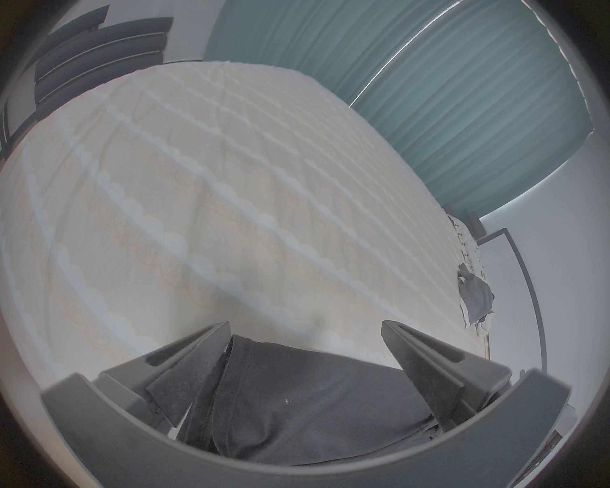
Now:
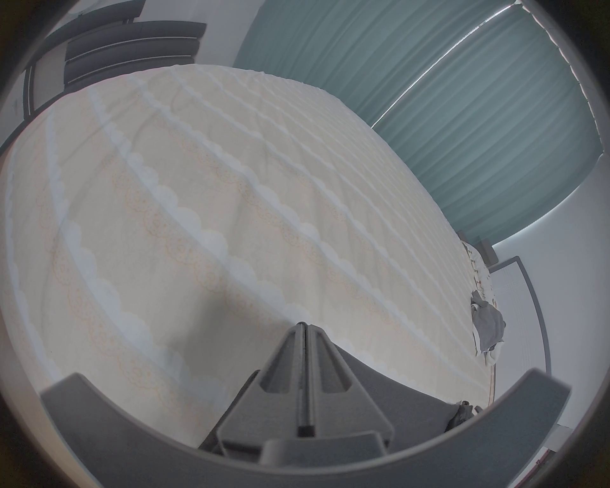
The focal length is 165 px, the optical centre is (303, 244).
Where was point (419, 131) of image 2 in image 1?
[399, 107]
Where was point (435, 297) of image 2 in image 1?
[413, 274]
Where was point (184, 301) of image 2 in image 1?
[155, 297]
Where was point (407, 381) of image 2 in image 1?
[381, 357]
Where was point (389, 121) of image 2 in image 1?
[368, 98]
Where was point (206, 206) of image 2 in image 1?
[167, 211]
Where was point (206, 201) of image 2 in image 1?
[167, 207]
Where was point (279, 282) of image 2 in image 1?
[236, 273]
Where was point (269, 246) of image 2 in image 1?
[227, 240]
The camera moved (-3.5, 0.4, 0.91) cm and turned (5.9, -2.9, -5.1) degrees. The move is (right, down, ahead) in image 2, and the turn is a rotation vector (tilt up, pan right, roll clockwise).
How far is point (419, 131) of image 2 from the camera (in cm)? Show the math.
Same point in image 1: (399, 107)
Lens distortion: too large to triangulate
Estimated depth ~ 98.3 cm
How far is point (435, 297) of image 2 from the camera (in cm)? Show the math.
Same point in image 1: (413, 274)
Lens distortion: too large to triangulate
Estimated depth ~ 29.2 cm
